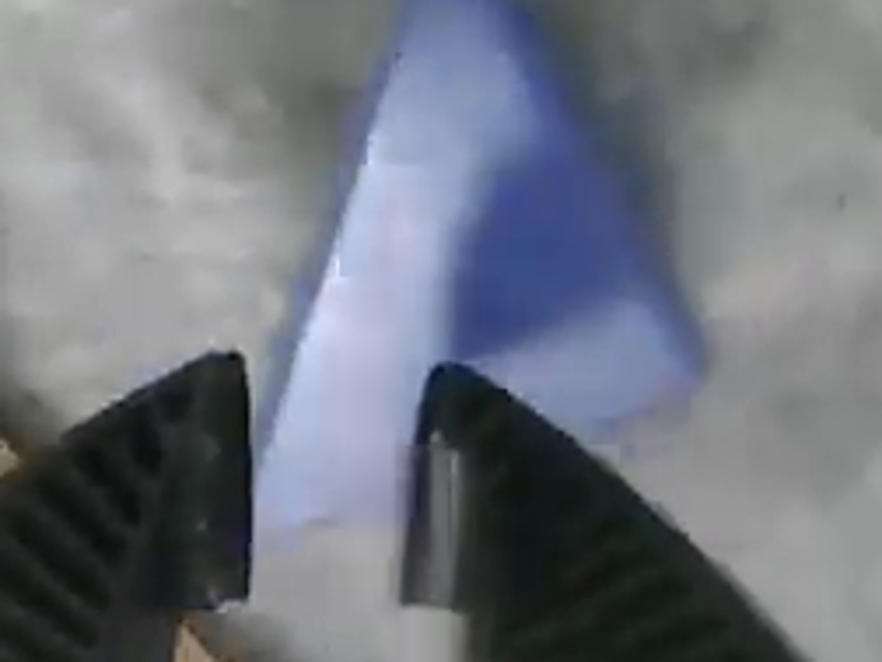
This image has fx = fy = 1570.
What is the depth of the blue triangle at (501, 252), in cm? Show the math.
Physical size ~ 3.2 cm
Edges: (344, 203), (691, 313)
Size in the image = sqrt((691 - 344)**2 + (313 - 203)**2) = 364 px
Depth = focal length * physical size / size in the image = 1570 * 3.2 / 364 = 13.8 cm
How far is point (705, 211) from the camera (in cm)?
13.5
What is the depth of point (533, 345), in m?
0.139
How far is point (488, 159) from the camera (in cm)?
13.1
